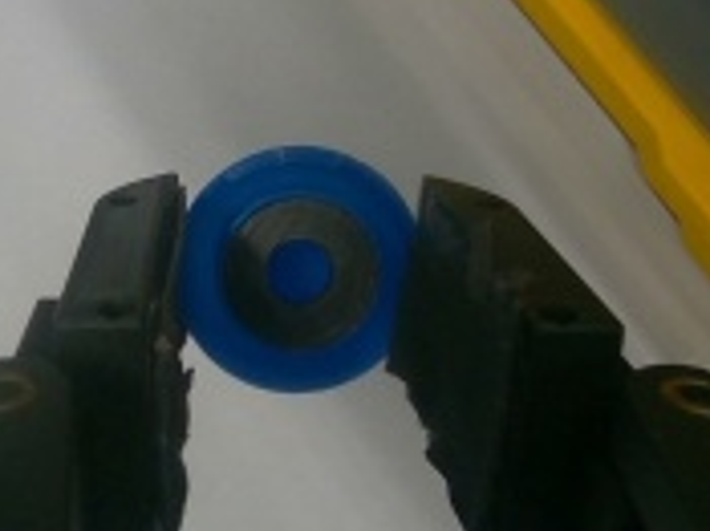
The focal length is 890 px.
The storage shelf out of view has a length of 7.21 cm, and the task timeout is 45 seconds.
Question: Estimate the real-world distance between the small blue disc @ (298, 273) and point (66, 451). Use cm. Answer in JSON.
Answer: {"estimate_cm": 4.5}

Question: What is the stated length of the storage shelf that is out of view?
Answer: 7.21 cm

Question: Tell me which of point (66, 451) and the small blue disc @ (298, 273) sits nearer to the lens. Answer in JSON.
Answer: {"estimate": "point (66, 451)"}

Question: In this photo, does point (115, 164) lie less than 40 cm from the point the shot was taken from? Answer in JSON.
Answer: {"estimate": true}

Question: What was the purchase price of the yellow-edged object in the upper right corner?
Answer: The photo cannot show its price.

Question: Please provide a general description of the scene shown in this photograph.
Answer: Two dark gripper jaws extend from the lower part of the view, with a round blue object containing a dark ring between them. The background is a pale, plain surface, and part of a yellow-edged object with a grey area appears in the upper right corner. The image is somewhat dim and blurry.

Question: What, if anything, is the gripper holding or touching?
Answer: A round blue object with a dark ring.

